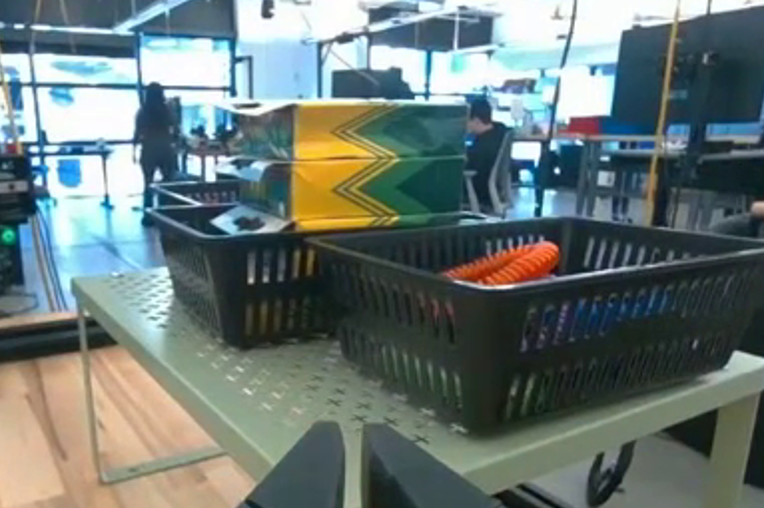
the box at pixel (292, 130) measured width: 2.5 centimeters
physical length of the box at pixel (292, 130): 11.1 centimeters
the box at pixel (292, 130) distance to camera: 28.8 centimeters
